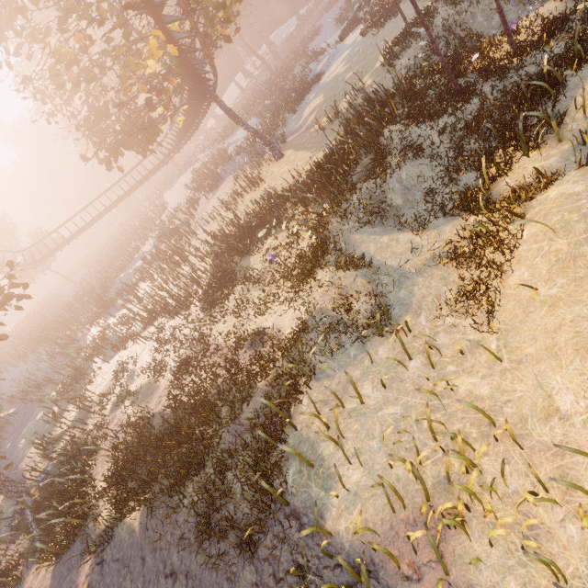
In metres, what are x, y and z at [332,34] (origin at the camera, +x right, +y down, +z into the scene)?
(5.46, -37.19, 42.12)

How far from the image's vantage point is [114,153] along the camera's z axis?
18609 millimetres

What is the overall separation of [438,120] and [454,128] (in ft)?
2.43

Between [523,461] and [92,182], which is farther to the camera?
[92,182]

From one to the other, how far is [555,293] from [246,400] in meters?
8.31

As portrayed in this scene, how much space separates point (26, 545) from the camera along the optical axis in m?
11.4

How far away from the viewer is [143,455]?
33.3ft

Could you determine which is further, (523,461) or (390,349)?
(390,349)

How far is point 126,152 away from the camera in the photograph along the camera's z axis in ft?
227

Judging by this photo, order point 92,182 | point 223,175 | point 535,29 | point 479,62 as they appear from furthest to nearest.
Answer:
point 92,182 > point 223,175 > point 479,62 > point 535,29

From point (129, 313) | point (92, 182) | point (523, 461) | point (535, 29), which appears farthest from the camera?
point (92, 182)

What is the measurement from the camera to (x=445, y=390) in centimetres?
672

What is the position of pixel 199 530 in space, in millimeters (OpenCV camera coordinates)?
(-2282, 5733, 7125)

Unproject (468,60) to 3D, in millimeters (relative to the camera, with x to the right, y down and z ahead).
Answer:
(7944, -10668, 13414)

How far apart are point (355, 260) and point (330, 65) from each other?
29.6 metres

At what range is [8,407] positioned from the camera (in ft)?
70.1

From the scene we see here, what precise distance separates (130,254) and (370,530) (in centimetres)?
3450

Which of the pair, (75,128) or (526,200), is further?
(75,128)

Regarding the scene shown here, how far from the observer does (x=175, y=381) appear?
1254cm

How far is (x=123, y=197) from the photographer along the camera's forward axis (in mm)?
34875

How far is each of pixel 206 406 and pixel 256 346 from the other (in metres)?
2.70

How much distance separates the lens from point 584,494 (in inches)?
173

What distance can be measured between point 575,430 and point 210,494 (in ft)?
25.6
